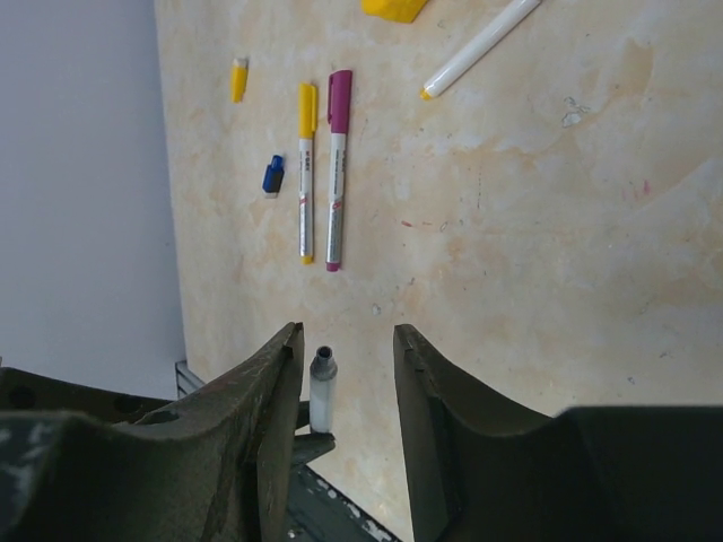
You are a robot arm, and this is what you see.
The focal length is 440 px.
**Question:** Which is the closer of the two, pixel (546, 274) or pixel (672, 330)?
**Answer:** pixel (672, 330)

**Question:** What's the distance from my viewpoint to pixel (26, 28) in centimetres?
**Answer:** 63.1 centimetres

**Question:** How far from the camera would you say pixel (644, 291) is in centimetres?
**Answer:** 17.0 centimetres

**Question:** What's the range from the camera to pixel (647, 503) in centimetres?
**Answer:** 3.0 centimetres

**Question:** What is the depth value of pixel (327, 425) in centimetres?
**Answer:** 18.2 centimetres

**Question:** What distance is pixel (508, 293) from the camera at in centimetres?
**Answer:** 21.9 centimetres

